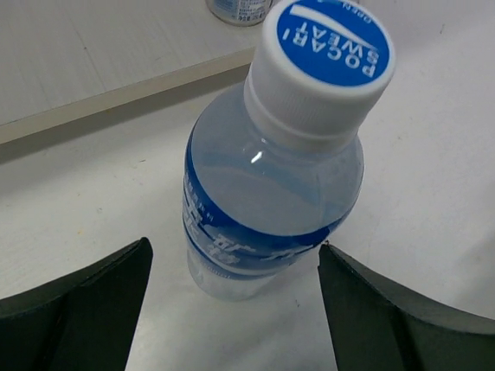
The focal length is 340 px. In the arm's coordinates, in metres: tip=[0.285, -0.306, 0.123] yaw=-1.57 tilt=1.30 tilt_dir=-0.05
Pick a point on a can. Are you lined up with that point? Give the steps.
Can: pixel (235, 12)
Where the gripper would land if it went straight down: (233, 249)
Error right in the image: about 0.000 m
Error up in the image: about 0.189 m
Image right, in the arm's axes = (cos(yaw), sin(yaw)) = (cos(-1.57), sin(-1.57)) = (0.001, -1.000)
Image up, in the arm's axes = (-sin(yaw), cos(yaw)) = (1.000, 0.001)
Move = error right * image right + error up * image up = 0.000 * (0.001, -1.000) + 0.189 * (1.000, 0.001) = (0.189, 0.000) m
Goal = tip + move = (0.285, -0.306) + (0.189, 0.000) = (0.474, -0.306) m
Distance to move = sqrt(0.189^2 + 0.000^2) = 0.189 m
Lined up (within 0.02 m)? 0.189 >= 0.02, so no
